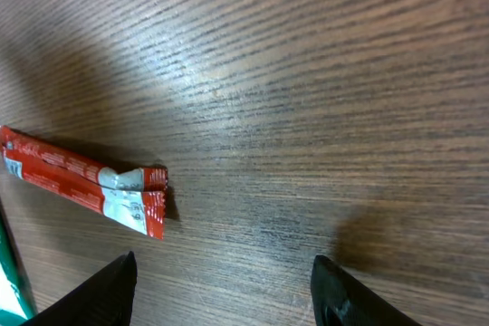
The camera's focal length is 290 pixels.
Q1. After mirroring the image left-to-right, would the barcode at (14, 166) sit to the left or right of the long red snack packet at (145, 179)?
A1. right

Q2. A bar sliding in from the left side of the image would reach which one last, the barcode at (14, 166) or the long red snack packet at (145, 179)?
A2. the long red snack packet

